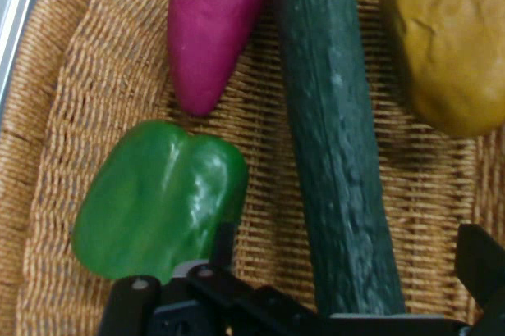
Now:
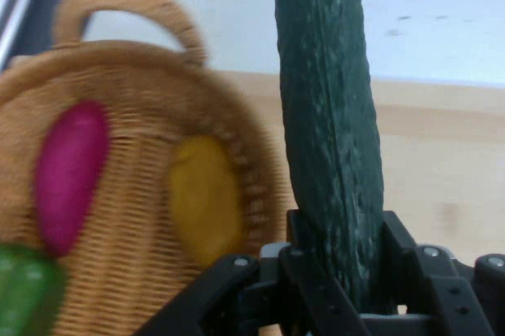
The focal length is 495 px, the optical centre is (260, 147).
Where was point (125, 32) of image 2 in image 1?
out of view
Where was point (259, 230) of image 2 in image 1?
out of view
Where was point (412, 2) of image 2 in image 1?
out of view
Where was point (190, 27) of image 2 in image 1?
out of view
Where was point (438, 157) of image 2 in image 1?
out of view
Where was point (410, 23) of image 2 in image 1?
out of view
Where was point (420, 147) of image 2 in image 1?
out of view
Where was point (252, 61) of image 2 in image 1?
out of view
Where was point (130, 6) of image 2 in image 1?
out of view
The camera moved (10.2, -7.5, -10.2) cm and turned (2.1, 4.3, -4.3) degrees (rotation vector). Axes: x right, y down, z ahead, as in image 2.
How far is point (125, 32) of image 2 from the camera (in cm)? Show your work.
Same point in image 1: out of view, so can't triangulate
Depth by eye ≈ 44.0 cm
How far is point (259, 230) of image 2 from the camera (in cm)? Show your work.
Same point in image 1: out of view, so can't triangulate
Depth by eye ≈ 31.2 cm
